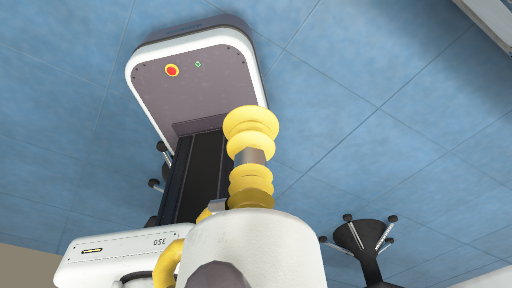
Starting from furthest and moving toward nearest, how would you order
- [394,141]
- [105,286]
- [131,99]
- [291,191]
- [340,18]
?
[291,191] → [394,141] → [131,99] → [340,18] → [105,286]

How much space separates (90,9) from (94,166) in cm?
96.4

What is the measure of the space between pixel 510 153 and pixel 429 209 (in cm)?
63.1

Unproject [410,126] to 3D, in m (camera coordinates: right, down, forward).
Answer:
(0.837, -0.095, 1.520)

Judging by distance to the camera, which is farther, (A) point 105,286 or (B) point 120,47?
(B) point 120,47

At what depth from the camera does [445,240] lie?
7.881ft

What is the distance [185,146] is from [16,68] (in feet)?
2.850

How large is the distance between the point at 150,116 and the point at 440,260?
9.624 feet

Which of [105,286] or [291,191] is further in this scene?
[291,191]

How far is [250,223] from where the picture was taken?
68 mm

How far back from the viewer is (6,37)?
1.161 meters

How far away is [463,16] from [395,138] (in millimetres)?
662

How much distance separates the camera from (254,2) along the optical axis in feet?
3.546

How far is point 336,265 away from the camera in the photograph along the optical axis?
2.719 metres

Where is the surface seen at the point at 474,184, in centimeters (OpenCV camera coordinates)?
(146.0, 27.1, 187.6)

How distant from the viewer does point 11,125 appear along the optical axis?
4.858 feet

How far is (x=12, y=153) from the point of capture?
5.323 feet

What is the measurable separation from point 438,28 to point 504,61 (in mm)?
395

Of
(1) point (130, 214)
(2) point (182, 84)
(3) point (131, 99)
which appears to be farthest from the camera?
(1) point (130, 214)

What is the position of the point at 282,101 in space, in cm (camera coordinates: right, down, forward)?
(13.2, -21.2, 139.8)

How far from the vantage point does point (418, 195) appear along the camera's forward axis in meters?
1.953

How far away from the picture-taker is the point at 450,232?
231.0cm

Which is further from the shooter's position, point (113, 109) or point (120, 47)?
point (113, 109)
